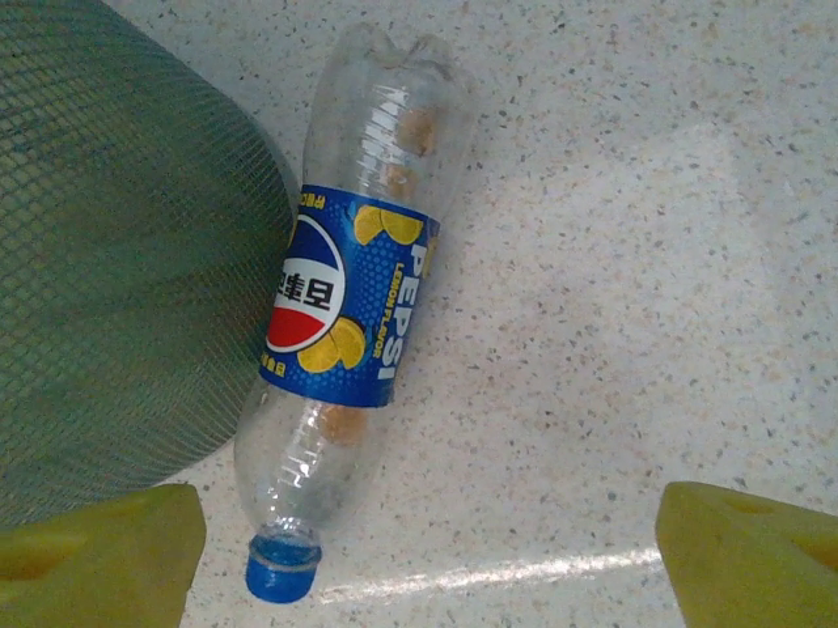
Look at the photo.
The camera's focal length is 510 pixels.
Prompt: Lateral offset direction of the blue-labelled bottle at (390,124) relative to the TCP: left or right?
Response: To center on the blue-labelled bottle at (390,124), the arm must translate left.

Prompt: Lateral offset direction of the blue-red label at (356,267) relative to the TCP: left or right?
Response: To center on the blue-red label at (356,267), the arm must translate left.

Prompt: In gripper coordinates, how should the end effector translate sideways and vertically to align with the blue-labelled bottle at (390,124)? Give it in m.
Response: To center the blue-labelled bottle at (390,124) on the tool axis, the gripper moves 0.01 m to the left and 0.05 m up.

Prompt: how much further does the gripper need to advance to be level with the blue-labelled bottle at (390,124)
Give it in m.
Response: Projected onto the approach axis, the distance from the fingertips to the blue-labelled bottle at (390,124) comes to 0.13 m.

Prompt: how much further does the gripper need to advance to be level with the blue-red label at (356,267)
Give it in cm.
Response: Along where the gripper points, the separation between its tips and the blue-red label at (356,267) is 11 cm.

